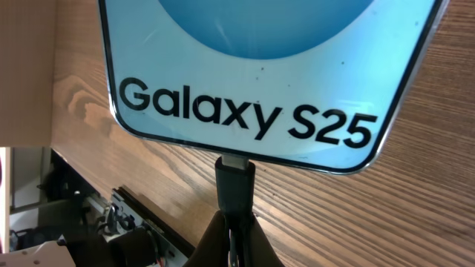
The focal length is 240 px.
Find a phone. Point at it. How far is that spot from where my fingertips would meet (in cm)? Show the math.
Where the fingertips would meet: pixel (234, 221), depth ≈ 9.5 cm
Phone: pixel (263, 80), depth ≈ 5.4 cm
Forward = object depth − fingertip depth = 5.4 − 9.5 = -4.1 cm
Right of the fingertips ≈ 0.6 cm
Down from the fingertips ≈ -4.7 cm
Distance = √(forward² + right² + down²) = √((-4.1)² + 0.6² + (-4.7)²) = 6.3 cm
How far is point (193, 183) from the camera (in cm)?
37.4
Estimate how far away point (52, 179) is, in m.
1.955
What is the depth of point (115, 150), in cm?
50.1
